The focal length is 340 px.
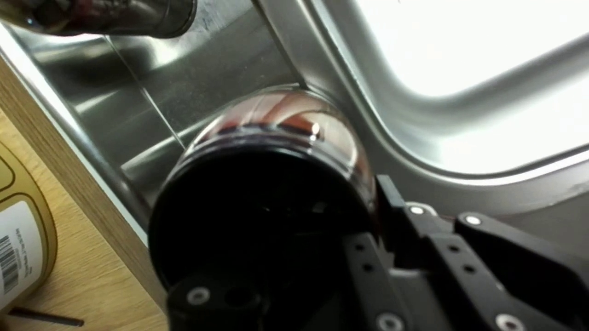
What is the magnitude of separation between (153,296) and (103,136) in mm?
148

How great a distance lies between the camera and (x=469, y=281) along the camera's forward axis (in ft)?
0.275

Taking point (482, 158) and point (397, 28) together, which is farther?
point (397, 28)

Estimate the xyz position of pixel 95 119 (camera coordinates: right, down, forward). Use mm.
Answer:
(-111, -26, 185)

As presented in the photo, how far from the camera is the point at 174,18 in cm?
18.5

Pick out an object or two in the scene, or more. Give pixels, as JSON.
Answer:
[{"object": "mug", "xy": [267, 169]}]

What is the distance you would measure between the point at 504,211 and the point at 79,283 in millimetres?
323

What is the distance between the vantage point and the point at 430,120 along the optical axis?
31.2 cm

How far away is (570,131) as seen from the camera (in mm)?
234

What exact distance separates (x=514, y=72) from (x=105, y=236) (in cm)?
38.0

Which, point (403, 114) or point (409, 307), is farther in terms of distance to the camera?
point (403, 114)

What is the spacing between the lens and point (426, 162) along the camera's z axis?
0.741 ft

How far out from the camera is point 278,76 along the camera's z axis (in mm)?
207

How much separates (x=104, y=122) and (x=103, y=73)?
0.106 feet

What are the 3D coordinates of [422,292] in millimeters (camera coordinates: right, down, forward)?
(33, 33, 89)

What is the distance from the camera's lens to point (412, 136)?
0.281 m

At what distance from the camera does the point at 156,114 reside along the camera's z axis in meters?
0.219

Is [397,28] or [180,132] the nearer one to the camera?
[180,132]
